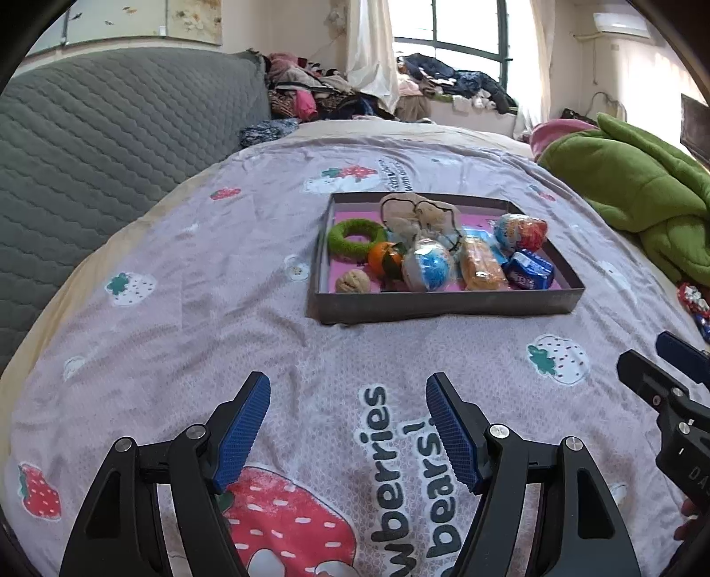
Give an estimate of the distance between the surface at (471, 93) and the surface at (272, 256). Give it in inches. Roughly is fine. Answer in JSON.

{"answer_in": 114}

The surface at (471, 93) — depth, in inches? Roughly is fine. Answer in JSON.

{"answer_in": 76}

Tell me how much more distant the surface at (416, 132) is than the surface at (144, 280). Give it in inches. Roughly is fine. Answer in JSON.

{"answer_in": 30}

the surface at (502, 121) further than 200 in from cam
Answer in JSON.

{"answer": false}

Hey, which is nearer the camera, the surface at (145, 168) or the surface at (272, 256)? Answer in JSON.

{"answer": "surface at (272, 256)"}

